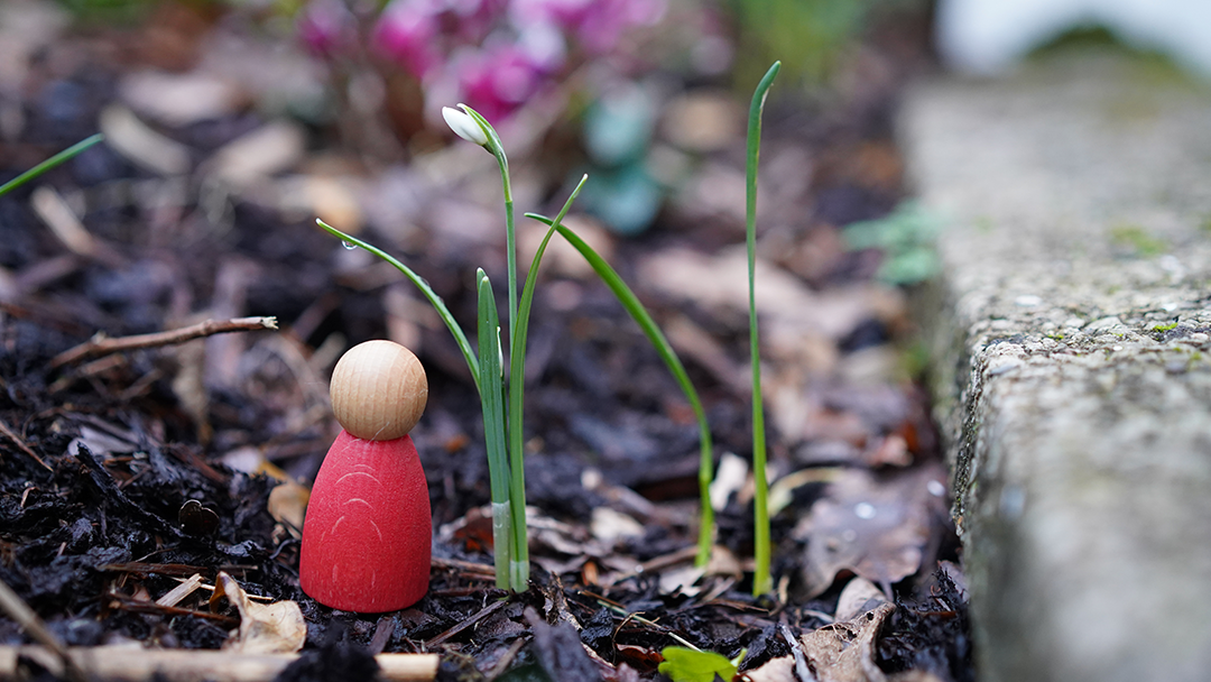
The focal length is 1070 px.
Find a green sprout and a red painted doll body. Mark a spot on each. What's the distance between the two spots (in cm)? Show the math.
Green sprout: pixel (752, 328), depth ≈ 24.4 cm
Red painted doll body: pixel (369, 499), depth ≈ 23.1 cm
Offset across the image ≈ 9.3 cm
Depth offset = 24.4 − 23.1 = 1.3 cm
Distance = √(offset across the image² + depth offset²) = √(9.3² + 1.3²) = 9.4 cm
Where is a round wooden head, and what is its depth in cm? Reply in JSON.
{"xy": [378, 390], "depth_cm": 22.5}
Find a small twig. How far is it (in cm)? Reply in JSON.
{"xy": [160, 339], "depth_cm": 25.7}
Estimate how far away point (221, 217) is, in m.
0.436
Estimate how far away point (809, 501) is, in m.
0.317
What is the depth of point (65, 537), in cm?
22.5
